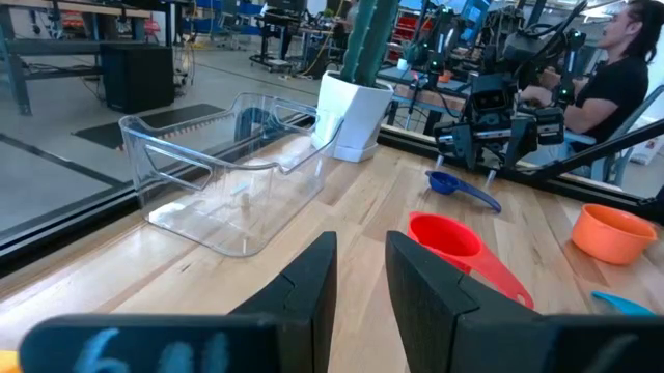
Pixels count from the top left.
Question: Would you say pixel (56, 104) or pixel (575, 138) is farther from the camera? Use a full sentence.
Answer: Looking at pixel (56, 104) and pixel (575, 138), the one further back is pixel (56, 104).

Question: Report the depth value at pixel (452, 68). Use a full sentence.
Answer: The picture puts pixel (452, 68) at a depth of 2.06 m.

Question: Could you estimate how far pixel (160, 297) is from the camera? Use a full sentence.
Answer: The camera is separated from pixel (160, 297) by 0.28 m.

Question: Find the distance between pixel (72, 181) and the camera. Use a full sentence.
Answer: From the viewpoint of this photo, pixel (72, 181) is 2.02 m away.

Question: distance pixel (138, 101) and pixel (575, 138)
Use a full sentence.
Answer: Pixel (575, 138) lies at a distance from pixel (138, 101) of about 3.53 m.

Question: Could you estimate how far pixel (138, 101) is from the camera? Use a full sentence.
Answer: Pixel (138, 101) appears at a camera distance of 3.23 m.

